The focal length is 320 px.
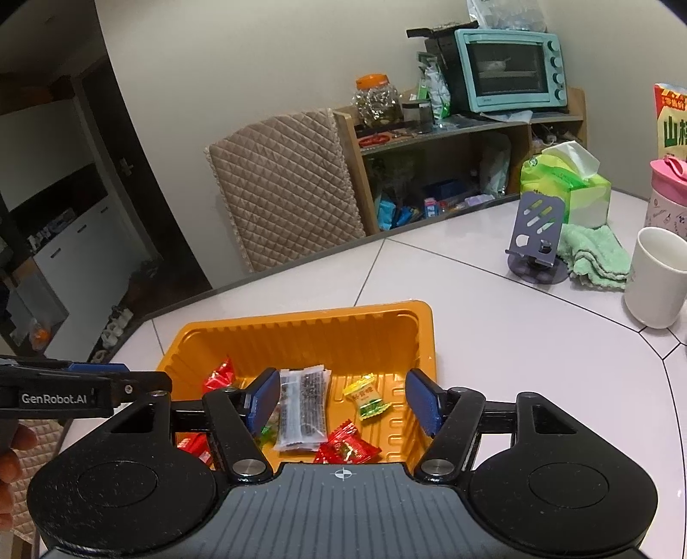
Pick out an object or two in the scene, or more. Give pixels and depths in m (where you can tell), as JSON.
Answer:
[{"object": "green cloth", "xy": [597, 254], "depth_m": 0.291}, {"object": "tray", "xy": [300, 316], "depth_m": 0.302}, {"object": "white mug", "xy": [657, 280]}, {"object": "clear packet", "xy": [302, 408]}, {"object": "tissue pack", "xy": [566, 189], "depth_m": 0.348}, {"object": "phone stand", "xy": [536, 240], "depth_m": 0.320}]

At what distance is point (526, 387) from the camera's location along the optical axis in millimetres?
248

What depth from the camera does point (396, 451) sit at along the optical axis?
0.237m

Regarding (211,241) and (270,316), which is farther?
(211,241)

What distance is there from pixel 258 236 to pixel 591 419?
1056 millimetres

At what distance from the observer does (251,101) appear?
39.63 inches

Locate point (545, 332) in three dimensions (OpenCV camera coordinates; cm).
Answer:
(21.0, 3.6, 28.5)

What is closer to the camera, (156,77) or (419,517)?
(419,517)

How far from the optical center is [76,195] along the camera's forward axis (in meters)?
1.874

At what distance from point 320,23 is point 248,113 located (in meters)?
0.452

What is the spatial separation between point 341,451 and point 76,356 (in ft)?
7.539

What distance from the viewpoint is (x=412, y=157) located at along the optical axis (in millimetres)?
1214

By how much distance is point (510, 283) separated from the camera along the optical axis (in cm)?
35.5

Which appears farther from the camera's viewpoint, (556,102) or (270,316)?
(556,102)

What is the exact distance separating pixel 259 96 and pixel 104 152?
7.555 ft

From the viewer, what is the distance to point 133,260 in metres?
2.543

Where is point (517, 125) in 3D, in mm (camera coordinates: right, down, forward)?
(556, -549, 806)

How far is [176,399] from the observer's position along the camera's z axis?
0.296 metres
